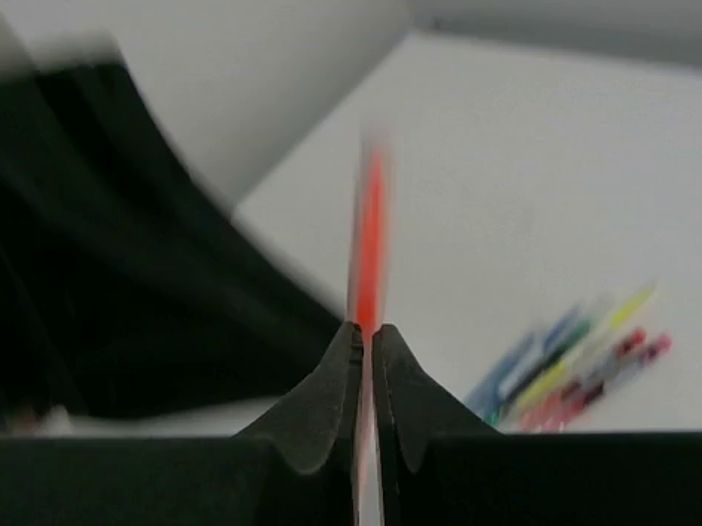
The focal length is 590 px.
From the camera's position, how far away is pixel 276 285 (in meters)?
0.164

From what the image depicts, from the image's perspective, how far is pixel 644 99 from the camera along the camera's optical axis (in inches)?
22.07

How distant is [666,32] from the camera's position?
24.29 inches

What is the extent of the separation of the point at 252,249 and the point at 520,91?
0.558m

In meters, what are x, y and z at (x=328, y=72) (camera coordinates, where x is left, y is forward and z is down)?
(0.033, 0.866, -0.284)

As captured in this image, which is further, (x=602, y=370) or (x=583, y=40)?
(x=583, y=40)

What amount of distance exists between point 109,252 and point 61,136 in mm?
32

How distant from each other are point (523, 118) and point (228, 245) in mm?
521

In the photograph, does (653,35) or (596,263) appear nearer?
(596,263)

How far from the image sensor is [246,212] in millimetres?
725

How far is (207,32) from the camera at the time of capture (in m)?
0.733

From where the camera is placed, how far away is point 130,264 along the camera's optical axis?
152 millimetres

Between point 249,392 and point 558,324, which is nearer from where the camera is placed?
point 249,392

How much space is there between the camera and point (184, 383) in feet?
0.560

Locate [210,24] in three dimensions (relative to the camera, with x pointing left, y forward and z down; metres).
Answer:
(0.175, 0.732, -0.299)

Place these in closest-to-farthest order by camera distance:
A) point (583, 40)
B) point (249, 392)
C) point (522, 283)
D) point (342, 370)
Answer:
point (342, 370) → point (249, 392) → point (522, 283) → point (583, 40)

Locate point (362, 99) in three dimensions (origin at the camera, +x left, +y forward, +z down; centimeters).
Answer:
(-1.6, 77.2, -21.7)

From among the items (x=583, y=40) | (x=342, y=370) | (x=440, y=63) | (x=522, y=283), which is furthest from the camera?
(x=440, y=63)

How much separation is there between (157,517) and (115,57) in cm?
17.3

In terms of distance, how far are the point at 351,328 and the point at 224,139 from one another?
0.707 meters

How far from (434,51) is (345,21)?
0.161 meters

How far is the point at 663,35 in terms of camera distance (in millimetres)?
621

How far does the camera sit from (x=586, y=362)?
0.423 m
